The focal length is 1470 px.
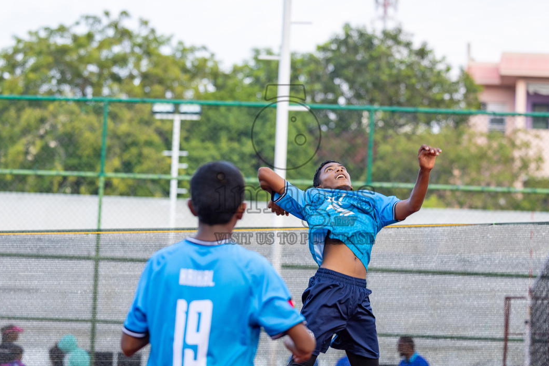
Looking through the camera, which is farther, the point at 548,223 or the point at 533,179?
the point at 533,179

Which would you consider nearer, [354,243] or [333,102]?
[354,243]

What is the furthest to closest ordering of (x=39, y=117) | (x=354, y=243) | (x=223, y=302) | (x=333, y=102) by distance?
(x=333, y=102) > (x=39, y=117) > (x=354, y=243) > (x=223, y=302)

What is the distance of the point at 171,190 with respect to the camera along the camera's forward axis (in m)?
21.9

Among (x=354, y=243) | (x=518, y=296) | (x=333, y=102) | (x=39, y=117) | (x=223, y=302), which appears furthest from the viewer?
(x=333, y=102)

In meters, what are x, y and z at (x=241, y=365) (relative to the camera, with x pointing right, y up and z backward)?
(-0.13, -0.71, -5.70)

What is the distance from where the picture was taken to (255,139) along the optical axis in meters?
25.1

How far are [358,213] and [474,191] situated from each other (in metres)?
11.9

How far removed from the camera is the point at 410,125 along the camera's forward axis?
23.8m

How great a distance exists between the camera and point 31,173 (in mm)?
19907

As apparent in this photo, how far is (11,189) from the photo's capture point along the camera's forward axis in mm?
22718

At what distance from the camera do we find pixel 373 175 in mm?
20811

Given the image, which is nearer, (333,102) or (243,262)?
(243,262)

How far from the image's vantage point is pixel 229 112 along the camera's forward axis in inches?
894

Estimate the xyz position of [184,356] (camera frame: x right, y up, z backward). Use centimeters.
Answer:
(-34, -66, -559)

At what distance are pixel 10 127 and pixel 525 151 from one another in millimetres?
8080

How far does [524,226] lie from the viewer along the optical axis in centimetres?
1253

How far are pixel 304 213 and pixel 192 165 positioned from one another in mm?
14524

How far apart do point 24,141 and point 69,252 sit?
9.72m

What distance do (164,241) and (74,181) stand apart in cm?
941

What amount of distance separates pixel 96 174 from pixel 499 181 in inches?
269

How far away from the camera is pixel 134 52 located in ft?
170

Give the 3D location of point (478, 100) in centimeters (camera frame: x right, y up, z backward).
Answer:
(806, 326, -5792)
